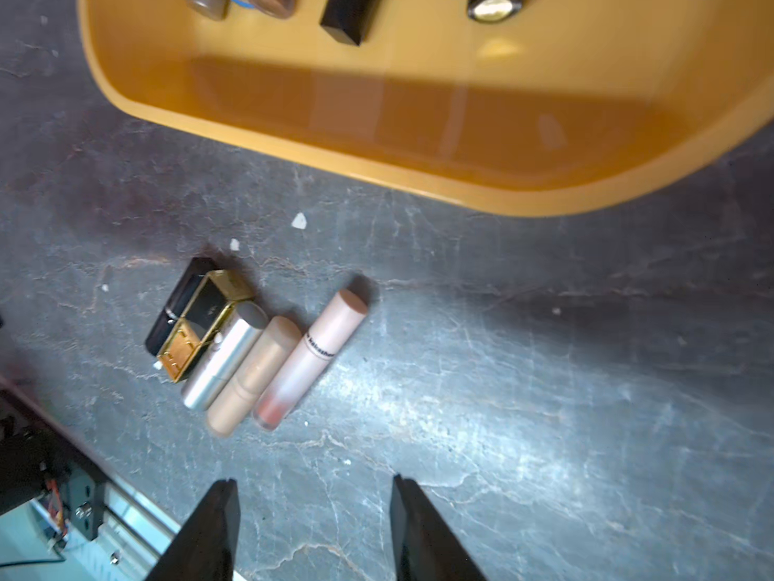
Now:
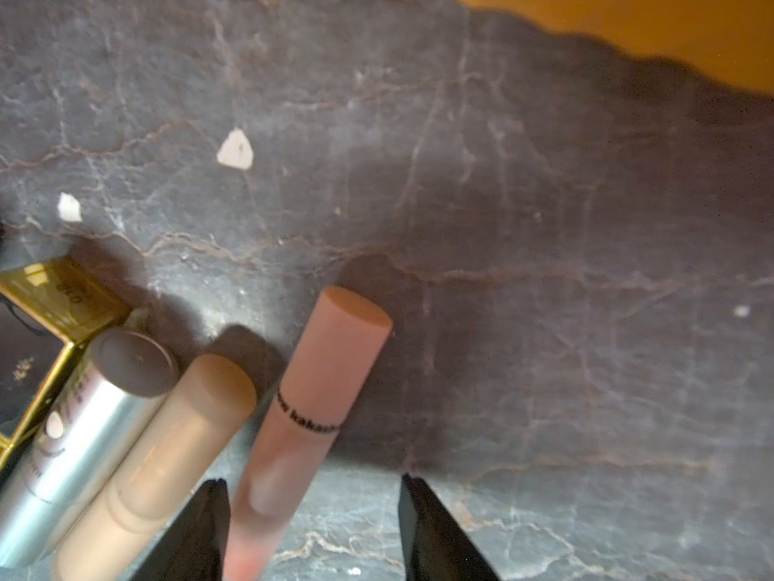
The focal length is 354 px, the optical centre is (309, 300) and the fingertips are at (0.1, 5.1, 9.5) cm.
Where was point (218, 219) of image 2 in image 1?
[290, 251]
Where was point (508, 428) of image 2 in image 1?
[429, 374]
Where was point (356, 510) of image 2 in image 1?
[348, 418]
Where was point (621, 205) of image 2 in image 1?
[474, 248]
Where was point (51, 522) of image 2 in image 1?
[210, 387]
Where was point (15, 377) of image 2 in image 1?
[208, 313]
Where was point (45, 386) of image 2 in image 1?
[218, 319]
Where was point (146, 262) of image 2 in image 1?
[260, 269]
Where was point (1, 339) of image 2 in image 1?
[206, 297]
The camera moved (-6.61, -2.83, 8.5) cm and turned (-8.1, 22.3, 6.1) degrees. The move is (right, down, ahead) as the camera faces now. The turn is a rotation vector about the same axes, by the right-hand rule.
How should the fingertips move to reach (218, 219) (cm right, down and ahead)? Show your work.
Match in image 1: (290, 251)
Lens distortion: small
Without the rotation = (290, 251) rotated by (8.1, -22.3, -6.1) degrees = (129, 200)
Disparity in x = 129 − 218 = -89 px
Pixels from centre = 129 − 309 = -180 px
Depth = (focal length × move right − pixels from centre × move ahead) / disparity = (354 × (-6.61) − (-180) × 8.5) / (-89) = (-2339.94 − (-1530)) / (-89) = -809.94 / (-89) = 9.1 cm
Right of the camera ≈ -2.4 cm
Down from the camera ≈ -1.9 cm
From the fingertips = (right, down, depth) − fingertips = (-2.4, -1.9, 9.1) − (0.1, 5.1, 9.5) = (-2.5, -7.0, -0.4) cm
If I closed now, would that point be between the fingertips? no
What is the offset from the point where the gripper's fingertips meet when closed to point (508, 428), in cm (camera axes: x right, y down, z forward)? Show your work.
Match in image 1: (429, 374)
Lens distortion: small
Without the rotation = (429, 374) rotated by (8.1, -22.3, -6.1) degrees = (290, 315)
Disparity in x = 290 − 508 = -218 px
Pixels from centre = 290 − 309 = -19 px
Depth = (focal length × move right − pixels from centre × move ahead) / disparity = (354 × (-6.61) − (-19) × 8.5) / (-218) = (-2339.94 − (-161.5)) / (-218) = -2178.44 / (-218) = 10.0 cm
Right of the camera ≈ 5.6 cm
Down from the camera ≈ 3.4 cm
From the fingertips = (right, down, depth) − fingertips = (5.6, 3.4, 10.0) − (0.1, 5.1, 9.5) = (5.5, -1.7, 0.5) cm
If I closed now, would that point be between the fingertips? no
